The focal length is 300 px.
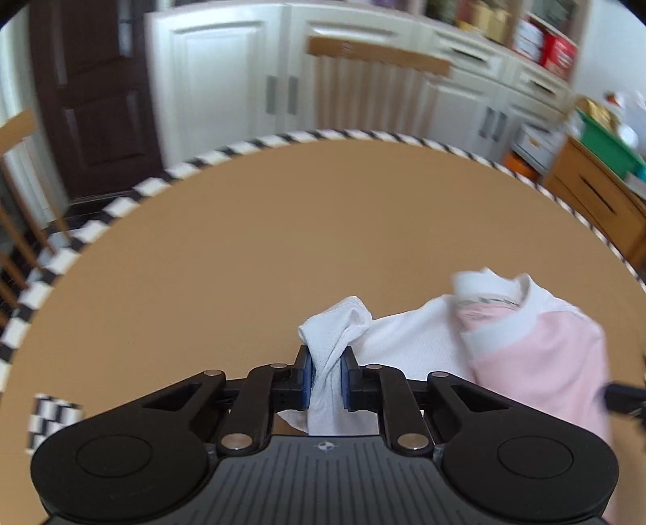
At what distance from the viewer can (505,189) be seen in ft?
1.313

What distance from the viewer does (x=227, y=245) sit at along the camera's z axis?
0.812 feet

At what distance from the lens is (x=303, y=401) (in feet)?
0.321

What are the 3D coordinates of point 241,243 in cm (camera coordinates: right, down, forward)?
(-7.5, -3.1, 25.2)

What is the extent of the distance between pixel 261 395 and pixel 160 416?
0.097 ft

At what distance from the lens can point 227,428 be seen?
6.4 cm

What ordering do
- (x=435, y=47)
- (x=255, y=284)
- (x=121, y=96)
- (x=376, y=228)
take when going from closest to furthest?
(x=255, y=284) → (x=376, y=228) → (x=435, y=47) → (x=121, y=96)

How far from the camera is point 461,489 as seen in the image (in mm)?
44

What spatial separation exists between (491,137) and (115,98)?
1729 mm

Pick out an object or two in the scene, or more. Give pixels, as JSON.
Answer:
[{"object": "white sleeve", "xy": [335, 335]}]

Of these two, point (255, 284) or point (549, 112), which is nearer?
point (255, 284)

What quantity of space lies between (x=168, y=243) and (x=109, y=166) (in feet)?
5.159

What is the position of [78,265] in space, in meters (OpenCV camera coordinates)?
(-0.226, -0.013, 0.204)

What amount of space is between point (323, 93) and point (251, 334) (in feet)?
2.674

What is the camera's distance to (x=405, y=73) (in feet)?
2.426

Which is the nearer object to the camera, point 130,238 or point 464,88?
point 130,238

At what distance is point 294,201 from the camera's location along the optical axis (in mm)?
301

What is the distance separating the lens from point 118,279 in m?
0.206
